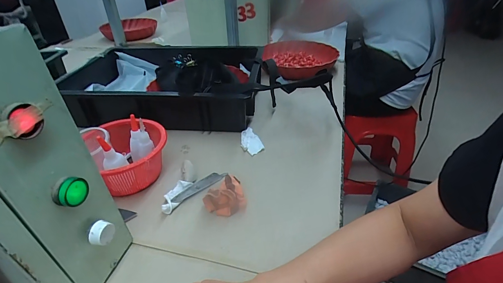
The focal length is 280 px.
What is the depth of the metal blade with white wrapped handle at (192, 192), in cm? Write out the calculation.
Endpoints: (163, 213), (225, 172)
Physical size ≈ 12.2 cm
Size in pixels = √((225 - 163)² + (213 - 172)²) = 74 px
Depth = focal length · physical size / size in pixels = 280 · 12.2 / 74 = 46.2 cm
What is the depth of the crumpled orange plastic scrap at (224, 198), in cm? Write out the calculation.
Endpoints: (207, 210), (240, 183)
Physical size ≈ 6.6 cm
Size in pixels = √((240 - 207)² + (210 - 183)²) = 43 px
Depth = focal length · physical size / size in pixels = 280 · 6.6 / 43 = 43.0 cm
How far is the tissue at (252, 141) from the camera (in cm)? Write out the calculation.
Endpoints: (242, 131), (257, 153)
Physical size ≈ 5.4 cm
Size in pixels = √((257 - 242)² + (153 - 131)²) = 27 px
Depth = focal length · physical size / size in pixels = 280 · 5.4 / 27 = 56.0 cm
